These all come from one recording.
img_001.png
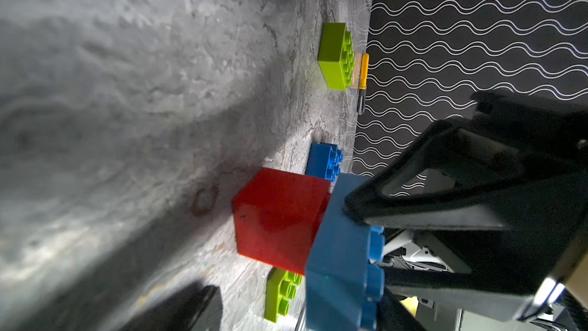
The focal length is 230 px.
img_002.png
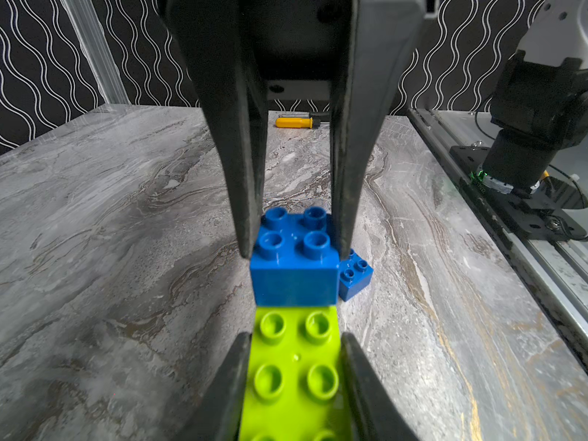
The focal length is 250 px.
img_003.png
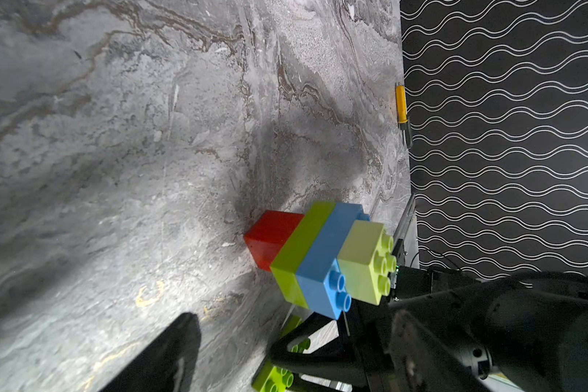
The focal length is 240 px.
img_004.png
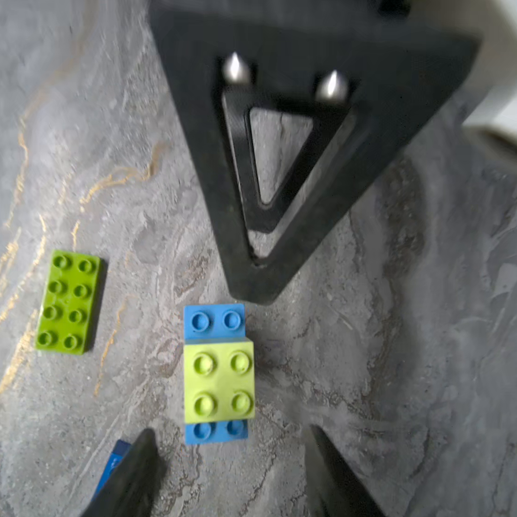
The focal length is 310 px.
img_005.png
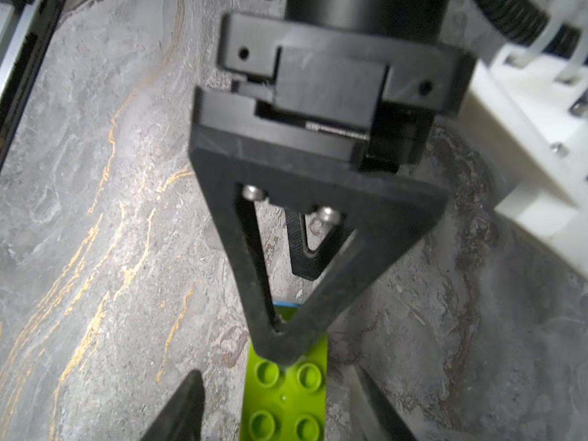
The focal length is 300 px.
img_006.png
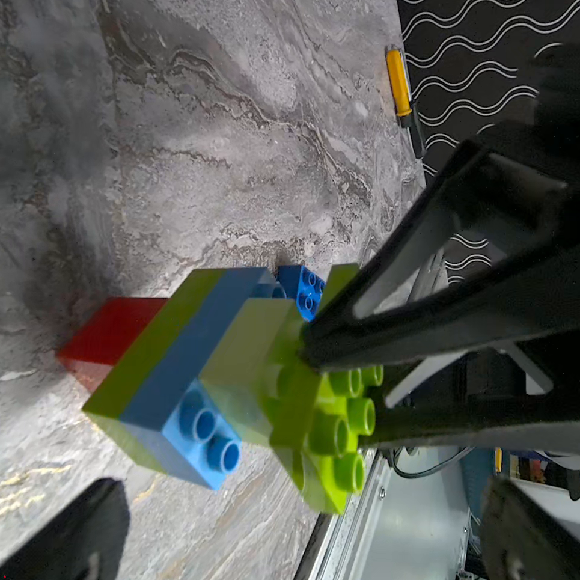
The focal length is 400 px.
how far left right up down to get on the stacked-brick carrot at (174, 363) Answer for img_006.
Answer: 1.6 inches to the left, 0.3 inches up
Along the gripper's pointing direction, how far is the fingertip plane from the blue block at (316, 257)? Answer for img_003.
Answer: Around 2.0 inches
